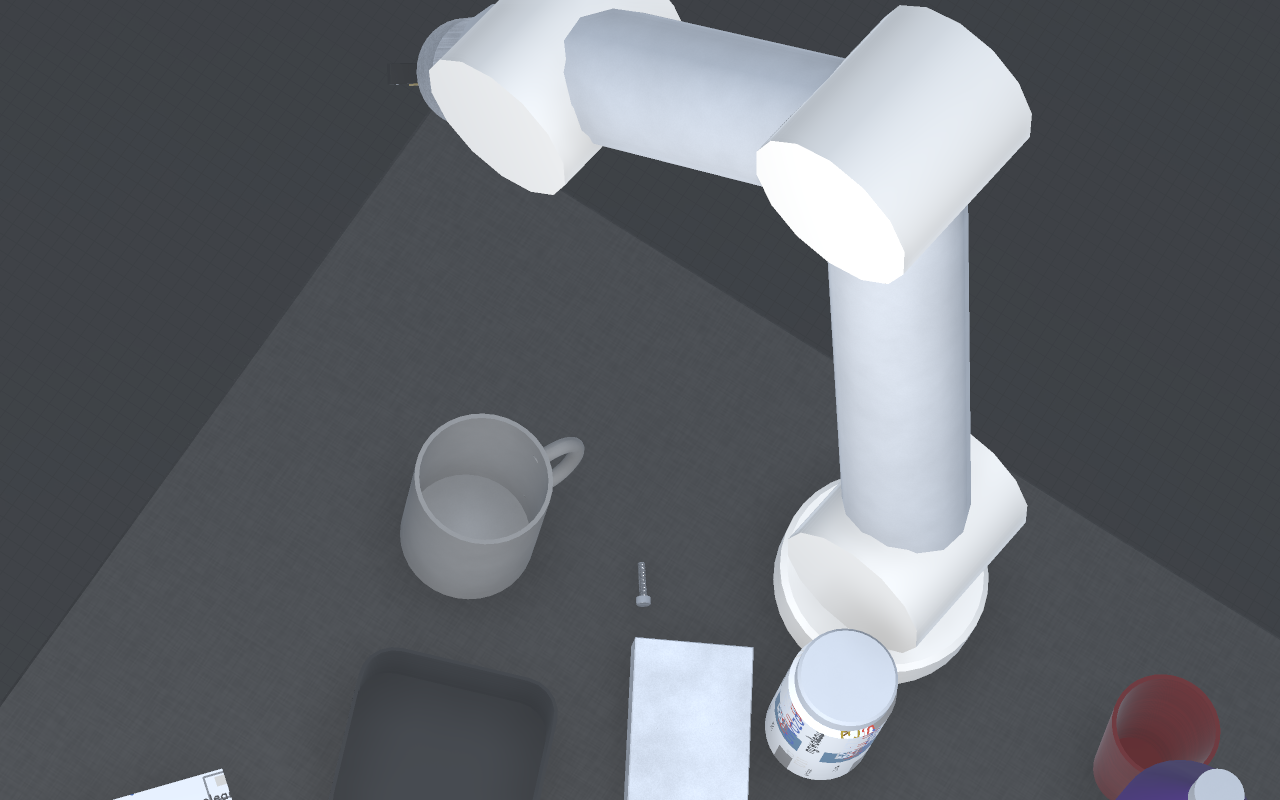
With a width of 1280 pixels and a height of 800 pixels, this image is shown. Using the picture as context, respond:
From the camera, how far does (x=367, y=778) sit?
285.8cm

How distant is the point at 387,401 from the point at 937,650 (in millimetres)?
399

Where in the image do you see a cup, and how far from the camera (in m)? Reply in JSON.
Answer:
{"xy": [1155, 730], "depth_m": 2.920}

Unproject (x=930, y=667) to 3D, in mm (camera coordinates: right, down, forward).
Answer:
(190, 175, 2917)

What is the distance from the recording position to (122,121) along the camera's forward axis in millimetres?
3887

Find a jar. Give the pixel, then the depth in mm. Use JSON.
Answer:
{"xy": [832, 704], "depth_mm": 2797}

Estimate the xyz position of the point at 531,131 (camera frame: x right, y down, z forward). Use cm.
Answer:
(-6.3, -15.6, 259.5)

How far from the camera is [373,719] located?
2873 mm

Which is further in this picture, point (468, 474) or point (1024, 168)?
point (1024, 168)

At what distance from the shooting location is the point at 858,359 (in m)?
2.62

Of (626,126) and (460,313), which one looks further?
(460,313)

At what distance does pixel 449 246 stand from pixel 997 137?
2.084ft

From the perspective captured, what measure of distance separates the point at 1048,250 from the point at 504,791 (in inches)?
49.03

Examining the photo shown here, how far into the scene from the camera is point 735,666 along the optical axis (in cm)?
289.9

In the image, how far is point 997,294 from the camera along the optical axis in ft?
12.93

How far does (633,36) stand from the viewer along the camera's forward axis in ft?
8.43

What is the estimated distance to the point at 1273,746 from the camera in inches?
116.27

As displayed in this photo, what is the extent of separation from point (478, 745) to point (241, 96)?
117.1 cm

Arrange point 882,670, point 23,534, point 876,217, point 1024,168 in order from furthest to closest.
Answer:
point 1024,168 → point 23,534 → point 882,670 → point 876,217
